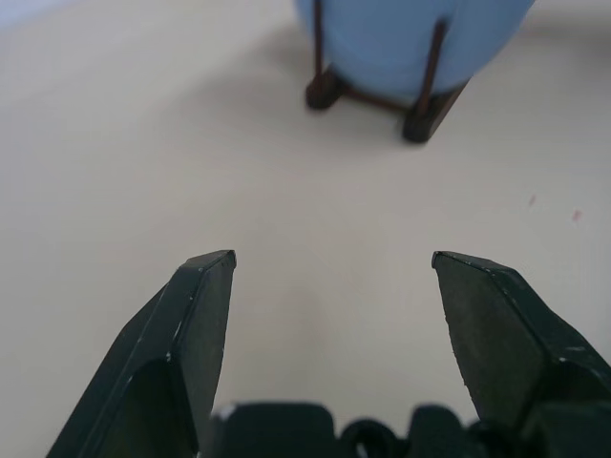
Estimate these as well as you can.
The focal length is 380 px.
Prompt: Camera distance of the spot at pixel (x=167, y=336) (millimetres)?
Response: 63

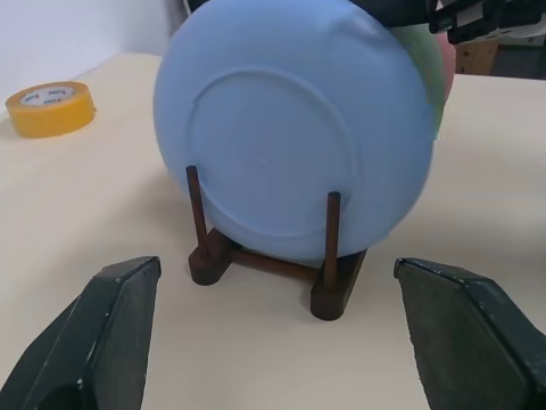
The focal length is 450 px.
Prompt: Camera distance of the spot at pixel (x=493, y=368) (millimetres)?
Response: 67

